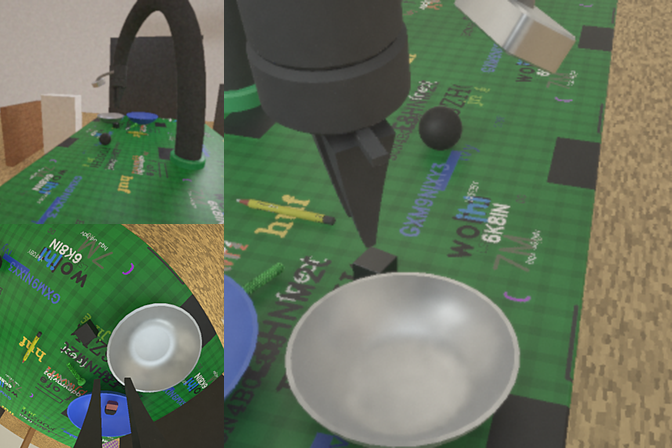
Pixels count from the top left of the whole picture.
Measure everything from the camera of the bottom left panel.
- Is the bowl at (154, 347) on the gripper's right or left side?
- right
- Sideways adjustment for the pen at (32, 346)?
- left by 132 mm
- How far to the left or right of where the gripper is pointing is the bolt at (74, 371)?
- left by 57 mm
